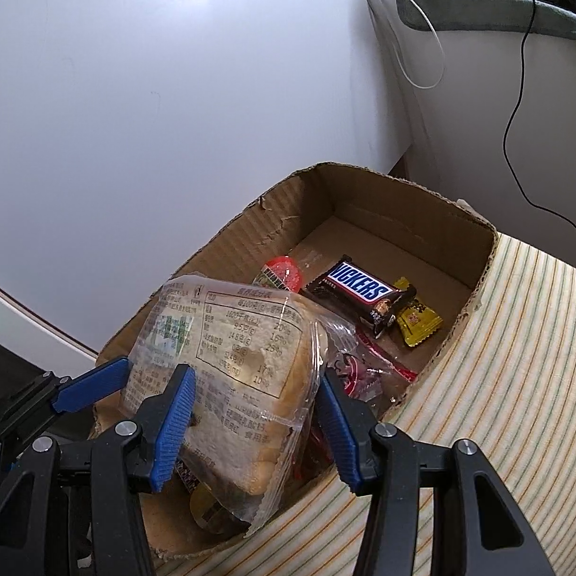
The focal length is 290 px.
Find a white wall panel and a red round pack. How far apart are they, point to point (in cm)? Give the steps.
White wall panel: at (107, 141), depth: about 18.9 cm
Red round pack: at (280, 274), depth: about 22.1 cm
Gap in the image plane: about 17.5 cm
Depth gap = 22.1 - 18.9 = 3.2 cm
Distance = sqrt(gap in the image plane^2 + depth gap^2) = sqrt(17.5^2 + 3.2^2) = 17.8 cm
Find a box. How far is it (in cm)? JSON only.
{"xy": [392, 199], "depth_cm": 17.9}
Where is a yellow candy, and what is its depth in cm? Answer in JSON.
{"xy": [417, 322], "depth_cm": 15.5}
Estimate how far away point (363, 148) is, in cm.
37.6
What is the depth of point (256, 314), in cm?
10.9
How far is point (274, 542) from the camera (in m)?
0.131
